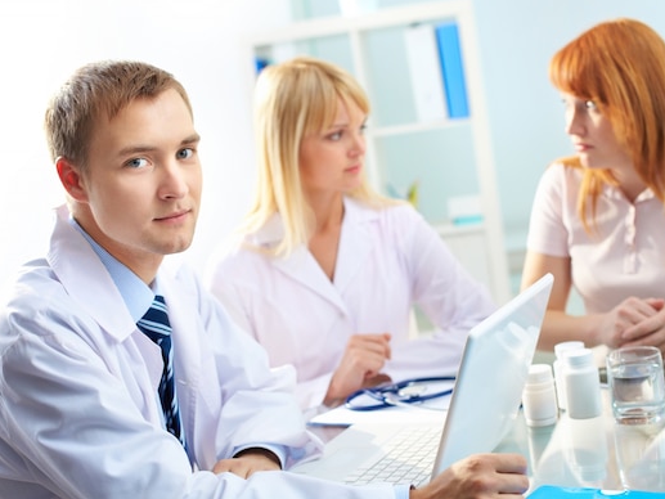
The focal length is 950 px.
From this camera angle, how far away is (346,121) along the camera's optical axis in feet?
8.48

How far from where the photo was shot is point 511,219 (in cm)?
496

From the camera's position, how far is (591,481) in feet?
4.62

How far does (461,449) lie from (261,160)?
1441 millimetres

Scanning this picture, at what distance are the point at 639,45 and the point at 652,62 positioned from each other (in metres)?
0.05

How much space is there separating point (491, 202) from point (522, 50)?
1.20m

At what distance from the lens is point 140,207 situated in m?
1.53

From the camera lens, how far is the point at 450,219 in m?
4.20

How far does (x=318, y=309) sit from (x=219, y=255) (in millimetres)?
307

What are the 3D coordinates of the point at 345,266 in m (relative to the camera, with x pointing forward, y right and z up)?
(2.59, 0.04, -0.05)

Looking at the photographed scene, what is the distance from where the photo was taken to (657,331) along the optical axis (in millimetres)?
1983

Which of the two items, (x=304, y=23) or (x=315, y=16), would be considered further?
(x=315, y=16)

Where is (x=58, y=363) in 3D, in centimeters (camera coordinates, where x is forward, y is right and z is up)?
(136, -39, -16)

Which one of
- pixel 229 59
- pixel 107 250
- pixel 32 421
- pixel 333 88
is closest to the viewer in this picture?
pixel 32 421

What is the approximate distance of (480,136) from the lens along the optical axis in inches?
157

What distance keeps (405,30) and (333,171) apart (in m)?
1.62

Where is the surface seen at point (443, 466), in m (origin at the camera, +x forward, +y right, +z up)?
(1.30, 0.15, -0.30)

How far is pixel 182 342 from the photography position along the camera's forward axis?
1.75 metres

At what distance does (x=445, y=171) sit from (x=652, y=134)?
2.73 metres

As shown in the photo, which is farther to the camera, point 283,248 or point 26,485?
point 283,248

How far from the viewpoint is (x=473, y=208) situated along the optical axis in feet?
13.6

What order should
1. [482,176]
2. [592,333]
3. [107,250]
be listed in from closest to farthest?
[107,250] → [592,333] → [482,176]

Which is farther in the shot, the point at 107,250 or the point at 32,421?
the point at 107,250
